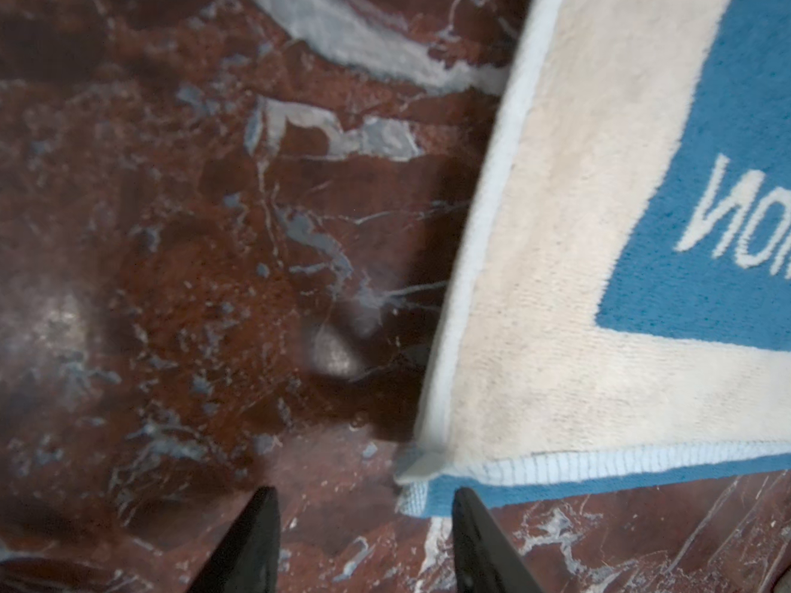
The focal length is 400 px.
- gap fingertips the towel seen at x=693, y=300: 115 millimetres
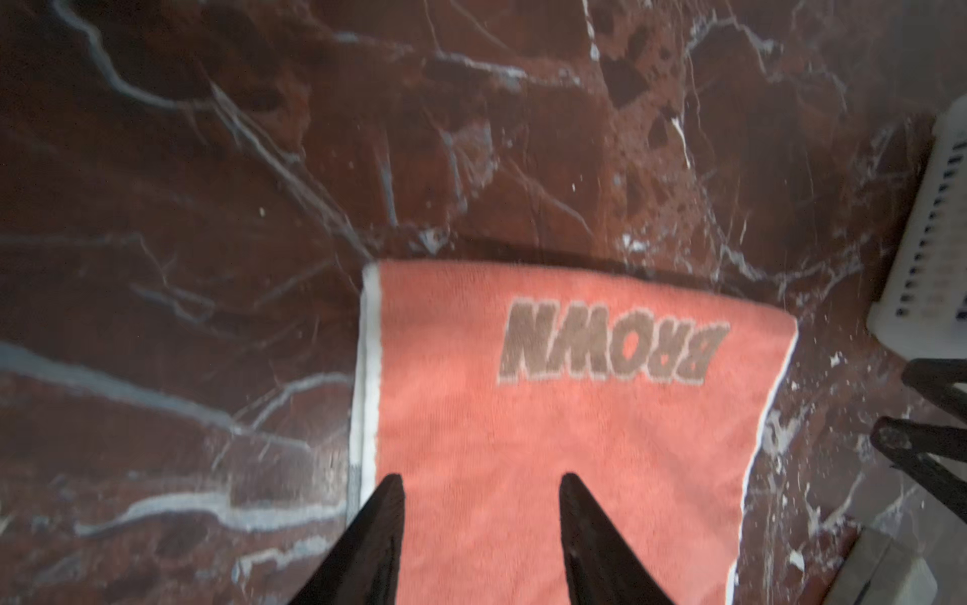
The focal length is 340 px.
- gap fingertips the salmon towel seen at x=529, y=374: 80 millimetres
